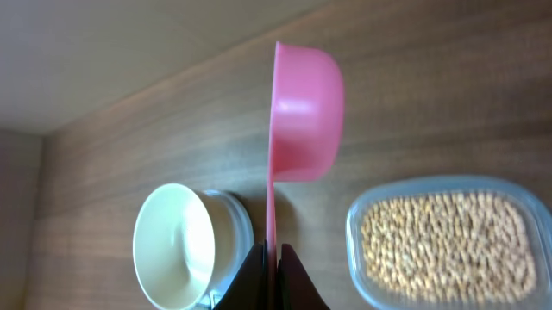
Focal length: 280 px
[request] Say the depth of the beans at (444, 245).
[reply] around 25.7 cm
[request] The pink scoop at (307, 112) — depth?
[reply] around 11.3 cm
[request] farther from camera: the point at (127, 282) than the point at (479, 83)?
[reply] yes
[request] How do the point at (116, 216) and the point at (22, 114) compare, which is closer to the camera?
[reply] the point at (116, 216)
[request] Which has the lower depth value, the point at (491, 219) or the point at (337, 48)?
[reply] the point at (491, 219)
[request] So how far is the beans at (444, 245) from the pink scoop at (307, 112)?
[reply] around 22.9 cm
